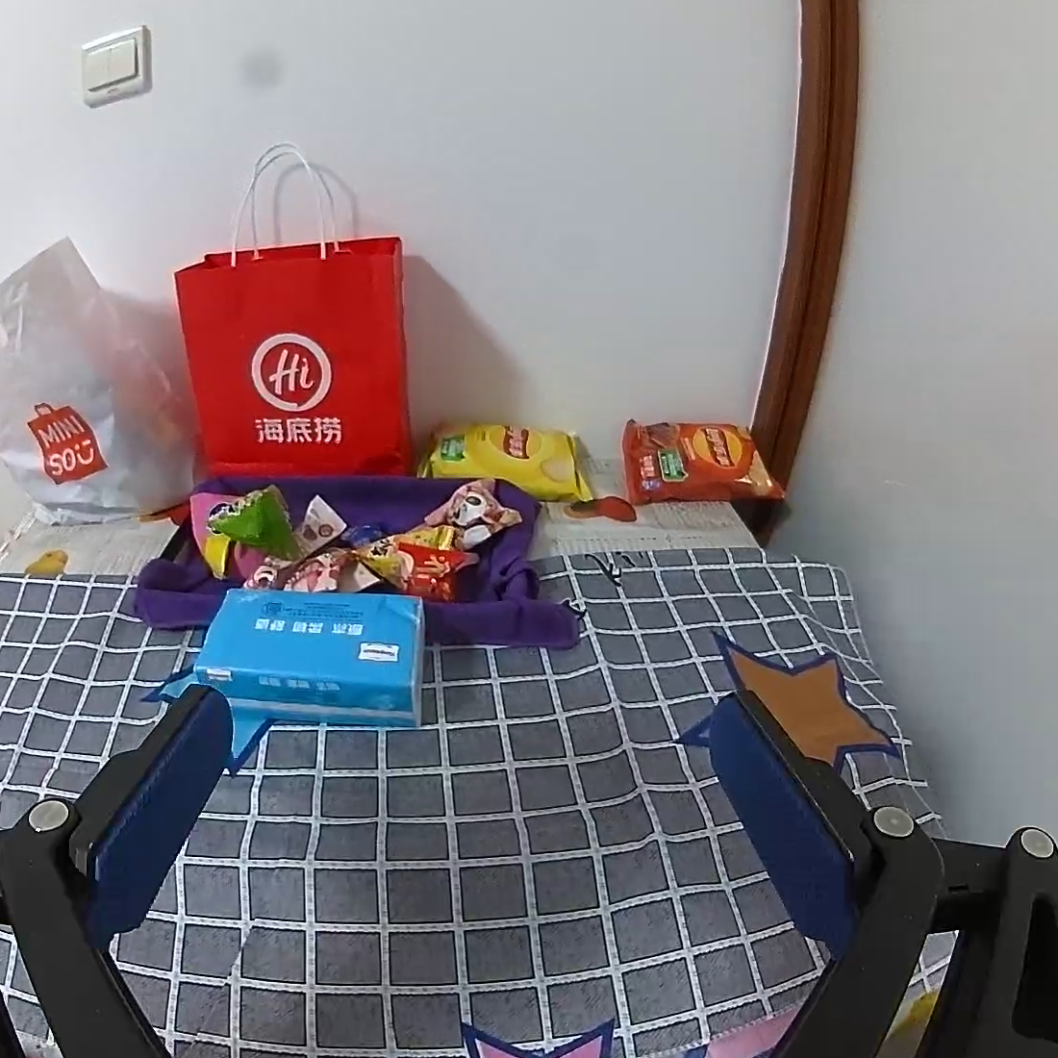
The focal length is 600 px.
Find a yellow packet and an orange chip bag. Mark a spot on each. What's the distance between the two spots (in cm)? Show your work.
Yellow packet: at (532, 459), depth ≈ 65.8 cm
Orange chip bag: at (670, 459), depth ≈ 66.7 cm
Difference across the image ≈ 16.6 cm
Depth difference = 66.7 - 65.8 = 0.9 cm
Straight-line distance = sqrt(difference across the image^2 + depth difference^2) = sqrt(16.6^2 + 0.9^2) = 16.6 cm
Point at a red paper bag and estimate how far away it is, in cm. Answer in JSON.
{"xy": [296, 338], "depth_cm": 54.2}
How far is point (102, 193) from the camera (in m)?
0.509
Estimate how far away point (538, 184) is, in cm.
55.8
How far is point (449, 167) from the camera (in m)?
0.543
